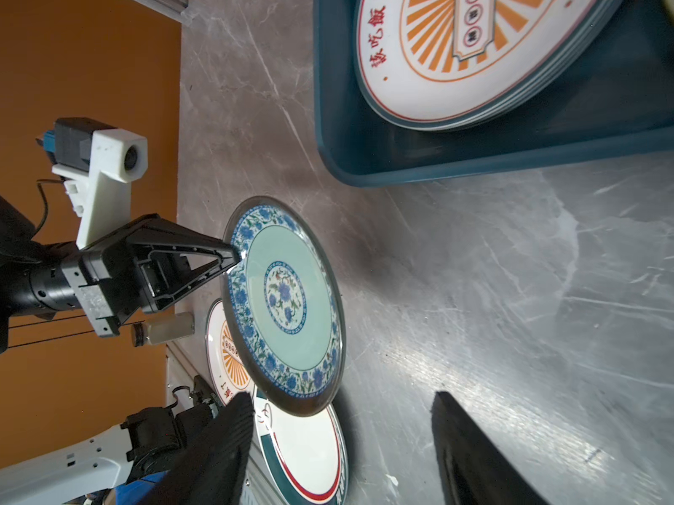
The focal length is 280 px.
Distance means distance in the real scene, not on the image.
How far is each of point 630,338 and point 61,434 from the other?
99.7cm

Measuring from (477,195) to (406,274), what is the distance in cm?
8.7

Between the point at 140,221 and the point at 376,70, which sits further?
the point at 140,221

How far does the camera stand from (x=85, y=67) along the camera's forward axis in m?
0.55

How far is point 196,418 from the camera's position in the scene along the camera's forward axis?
522mm

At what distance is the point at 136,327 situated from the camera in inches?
22.27

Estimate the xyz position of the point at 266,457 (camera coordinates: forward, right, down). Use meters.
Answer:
(0.412, -0.099, 0.271)

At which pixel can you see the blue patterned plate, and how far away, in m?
[285,306], 0.220 m

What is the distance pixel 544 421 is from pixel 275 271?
0.21 m

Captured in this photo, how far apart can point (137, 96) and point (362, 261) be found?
2.108ft

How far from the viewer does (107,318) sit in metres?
0.22

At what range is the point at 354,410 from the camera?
31.2 cm

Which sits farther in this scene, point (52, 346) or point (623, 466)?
point (52, 346)

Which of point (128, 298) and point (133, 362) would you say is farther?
point (133, 362)

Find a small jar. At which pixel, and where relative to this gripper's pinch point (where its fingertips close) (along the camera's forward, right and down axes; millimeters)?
(162, 329), offset (490, -353, 98)

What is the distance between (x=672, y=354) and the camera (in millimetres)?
151

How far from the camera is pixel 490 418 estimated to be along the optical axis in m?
0.22

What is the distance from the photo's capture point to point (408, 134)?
0.24 metres

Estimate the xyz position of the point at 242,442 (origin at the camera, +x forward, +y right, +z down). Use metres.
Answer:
(0.088, -0.028, 0.054)
